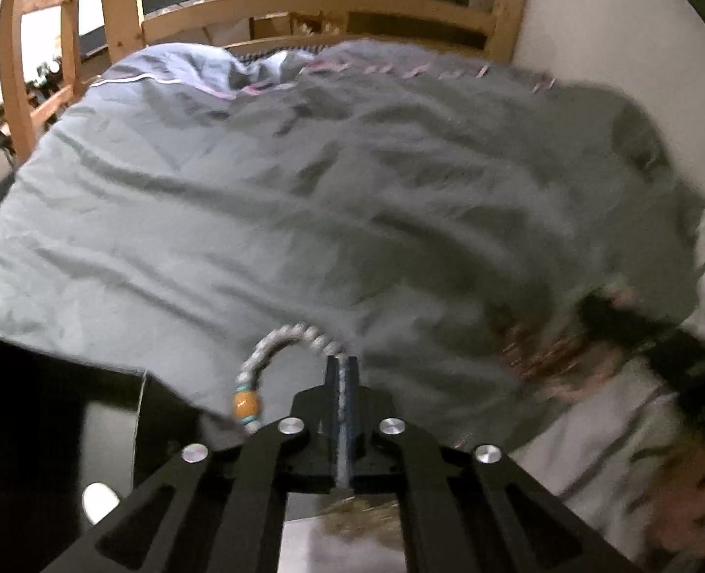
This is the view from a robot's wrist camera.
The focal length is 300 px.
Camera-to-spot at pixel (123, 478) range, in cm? 10.6
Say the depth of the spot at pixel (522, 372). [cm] 16.6
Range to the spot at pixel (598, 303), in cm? 10.6
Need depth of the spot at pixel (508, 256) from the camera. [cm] 19.2
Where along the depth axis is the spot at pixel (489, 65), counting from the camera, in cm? 47.4
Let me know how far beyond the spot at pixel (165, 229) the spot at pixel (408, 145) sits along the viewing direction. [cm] 7.5
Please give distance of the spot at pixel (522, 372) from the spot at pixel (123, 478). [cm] 24.8
